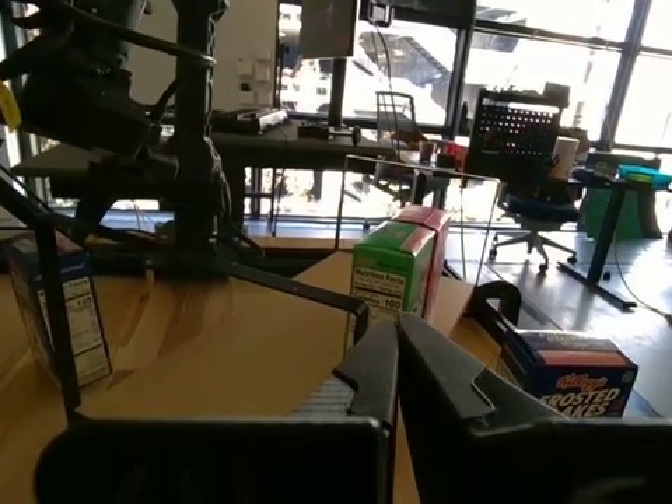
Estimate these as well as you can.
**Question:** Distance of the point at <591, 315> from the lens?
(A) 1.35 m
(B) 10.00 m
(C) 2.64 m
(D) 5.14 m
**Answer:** C

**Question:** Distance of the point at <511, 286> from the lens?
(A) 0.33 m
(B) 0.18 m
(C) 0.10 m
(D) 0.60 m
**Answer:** D

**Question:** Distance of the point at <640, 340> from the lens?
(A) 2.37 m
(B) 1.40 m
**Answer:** A

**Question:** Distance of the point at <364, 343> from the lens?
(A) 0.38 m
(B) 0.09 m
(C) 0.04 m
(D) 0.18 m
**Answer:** B

